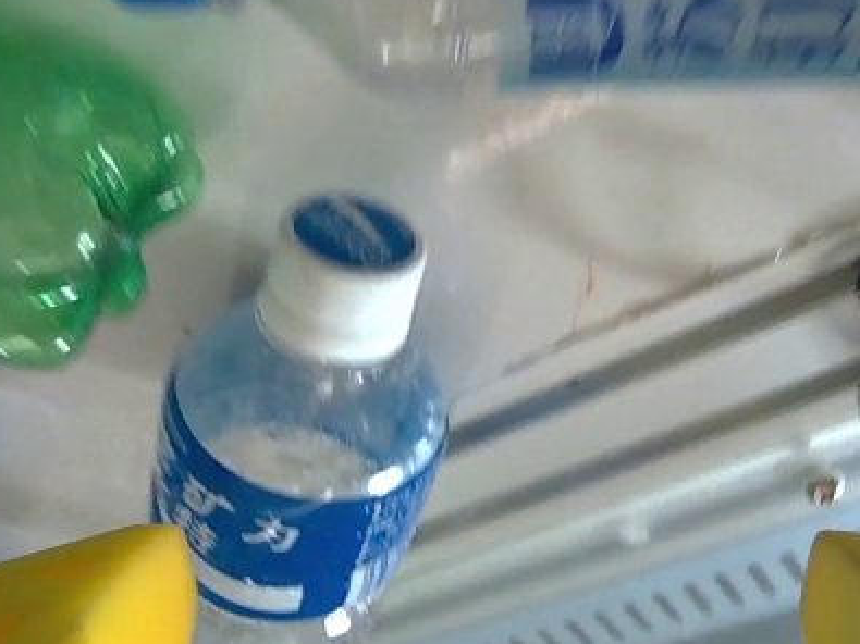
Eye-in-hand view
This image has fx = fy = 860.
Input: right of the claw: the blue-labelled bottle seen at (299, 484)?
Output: no
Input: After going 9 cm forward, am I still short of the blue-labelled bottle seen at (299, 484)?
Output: no
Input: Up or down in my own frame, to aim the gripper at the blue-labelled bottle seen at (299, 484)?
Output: down
